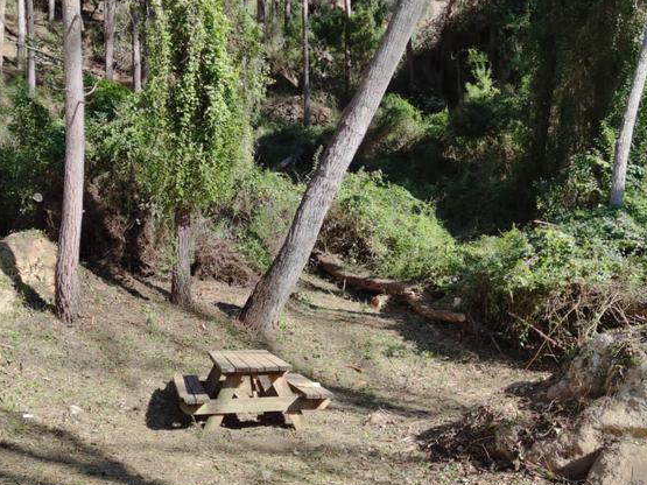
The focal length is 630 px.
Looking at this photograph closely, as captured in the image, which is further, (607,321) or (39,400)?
(607,321)

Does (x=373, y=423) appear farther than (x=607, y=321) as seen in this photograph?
No

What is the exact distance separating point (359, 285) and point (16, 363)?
6.54m

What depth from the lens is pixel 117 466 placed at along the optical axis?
4910 millimetres

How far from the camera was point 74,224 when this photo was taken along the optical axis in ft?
25.1

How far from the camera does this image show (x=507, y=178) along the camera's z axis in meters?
18.4

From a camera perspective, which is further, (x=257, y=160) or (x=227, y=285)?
(x=257, y=160)

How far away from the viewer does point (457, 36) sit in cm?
2516

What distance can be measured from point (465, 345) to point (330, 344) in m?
2.01

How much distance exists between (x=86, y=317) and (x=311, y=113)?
18637mm

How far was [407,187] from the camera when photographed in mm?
19163

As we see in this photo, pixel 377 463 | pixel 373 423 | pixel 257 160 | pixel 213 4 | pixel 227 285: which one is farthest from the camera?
pixel 257 160

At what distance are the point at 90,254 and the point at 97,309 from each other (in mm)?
2011

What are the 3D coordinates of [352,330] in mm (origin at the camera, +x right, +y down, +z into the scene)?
(420, 1320, 9541)

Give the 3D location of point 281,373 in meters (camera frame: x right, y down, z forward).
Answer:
(-0.40, 1.24, 5.93)

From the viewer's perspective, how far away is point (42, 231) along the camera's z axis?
30.6 ft

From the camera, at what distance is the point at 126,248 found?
33.5 feet

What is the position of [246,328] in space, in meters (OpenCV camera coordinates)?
(-1.09, 1.21, 8.82)

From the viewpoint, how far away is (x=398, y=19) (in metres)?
8.55

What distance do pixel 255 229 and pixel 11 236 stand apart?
4.45m

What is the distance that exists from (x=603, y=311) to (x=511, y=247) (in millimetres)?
1822

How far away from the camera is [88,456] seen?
5051 mm

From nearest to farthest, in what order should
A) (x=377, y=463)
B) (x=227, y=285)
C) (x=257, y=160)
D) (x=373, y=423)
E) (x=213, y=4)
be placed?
1. (x=377, y=463)
2. (x=373, y=423)
3. (x=213, y=4)
4. (x=227, y=285)
5. (x=257, y=160)
